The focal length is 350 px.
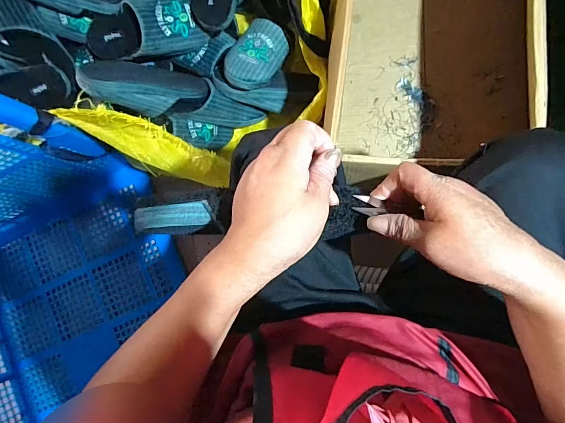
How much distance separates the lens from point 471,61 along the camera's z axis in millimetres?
809

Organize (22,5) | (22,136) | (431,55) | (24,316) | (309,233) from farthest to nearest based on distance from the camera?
(24,316), (431,55), (22,5), (22,136), (309,233)

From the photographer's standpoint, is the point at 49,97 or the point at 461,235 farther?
the point at 49,97

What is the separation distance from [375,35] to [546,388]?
2.618ft

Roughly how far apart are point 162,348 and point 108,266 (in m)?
0.711

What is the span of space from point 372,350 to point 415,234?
126 mm

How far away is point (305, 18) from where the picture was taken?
0.681 m

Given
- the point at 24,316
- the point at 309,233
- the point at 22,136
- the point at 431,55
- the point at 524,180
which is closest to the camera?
the point at 309,233

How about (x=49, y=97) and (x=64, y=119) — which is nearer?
(x=64, y=119)

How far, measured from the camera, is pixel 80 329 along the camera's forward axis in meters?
0.892

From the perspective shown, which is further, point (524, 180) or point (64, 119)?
point (64, 119)

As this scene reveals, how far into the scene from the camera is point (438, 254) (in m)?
0.268

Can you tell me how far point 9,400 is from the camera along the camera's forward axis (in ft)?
2.774

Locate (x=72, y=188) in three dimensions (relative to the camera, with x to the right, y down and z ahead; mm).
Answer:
(-525, -59, 879)

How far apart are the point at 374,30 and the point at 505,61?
0.302 metres

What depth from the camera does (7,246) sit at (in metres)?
0.899

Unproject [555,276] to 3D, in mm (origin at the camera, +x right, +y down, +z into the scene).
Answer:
(194, 46, 250)

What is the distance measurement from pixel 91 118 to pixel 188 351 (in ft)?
1.800

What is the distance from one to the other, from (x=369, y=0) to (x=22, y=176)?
0.890 meters

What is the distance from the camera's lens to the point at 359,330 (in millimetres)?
364

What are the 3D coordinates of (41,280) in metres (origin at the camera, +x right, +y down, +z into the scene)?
(-0.620, 0.179, 0.906)

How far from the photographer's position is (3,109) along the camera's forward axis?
0.552 metres

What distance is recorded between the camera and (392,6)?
841 mm
